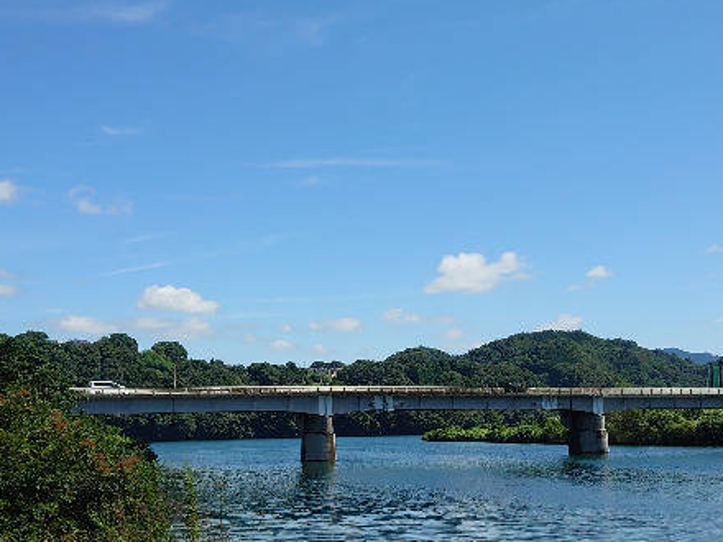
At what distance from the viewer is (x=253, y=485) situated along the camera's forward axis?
256 feet

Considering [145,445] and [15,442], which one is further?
[145,445]

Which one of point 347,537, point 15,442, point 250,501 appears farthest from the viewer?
point 250,501

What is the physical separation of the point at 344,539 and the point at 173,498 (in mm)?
11105

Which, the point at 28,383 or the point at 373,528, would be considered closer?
the point at 373,528

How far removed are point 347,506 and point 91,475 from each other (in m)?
32.3

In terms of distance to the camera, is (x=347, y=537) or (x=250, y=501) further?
(x=250, y=501)

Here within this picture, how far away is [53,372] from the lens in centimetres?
7466

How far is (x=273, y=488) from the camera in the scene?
7504 centimetres

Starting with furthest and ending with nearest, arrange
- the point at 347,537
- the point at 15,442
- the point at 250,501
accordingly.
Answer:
1. the point at 250,501
2. the point at 347,537
3. the point at 15,442

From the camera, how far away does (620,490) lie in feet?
225

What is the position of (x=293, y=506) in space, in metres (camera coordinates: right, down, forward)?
(-3.90, 13.50, 59.55)

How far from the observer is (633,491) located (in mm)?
66966

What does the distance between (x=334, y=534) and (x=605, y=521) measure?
1333 cm

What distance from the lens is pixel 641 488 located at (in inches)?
2735

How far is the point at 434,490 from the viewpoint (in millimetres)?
72121

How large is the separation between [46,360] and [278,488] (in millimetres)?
19191

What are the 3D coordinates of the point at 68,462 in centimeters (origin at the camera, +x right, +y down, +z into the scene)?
(-803, 525, 2855)

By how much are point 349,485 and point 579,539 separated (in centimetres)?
3725

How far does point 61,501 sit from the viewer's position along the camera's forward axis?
28.2 metres

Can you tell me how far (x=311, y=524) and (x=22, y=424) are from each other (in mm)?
19921

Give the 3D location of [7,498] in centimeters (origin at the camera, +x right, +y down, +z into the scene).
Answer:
(-960, 617, 2823)

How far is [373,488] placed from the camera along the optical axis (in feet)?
242
